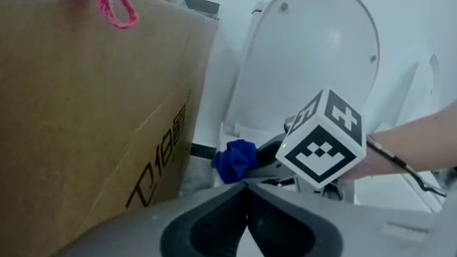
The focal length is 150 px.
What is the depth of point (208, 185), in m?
0.67
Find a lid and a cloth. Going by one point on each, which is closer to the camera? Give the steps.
Lid: at (313, 40), depth ~ 29.8 cm
Cloth: at (233, 162), depth ~ 23.9 cm
Comparison: 23.9 < 29.8
Closer: cloth
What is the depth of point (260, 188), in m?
0.10
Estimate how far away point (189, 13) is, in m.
0.19
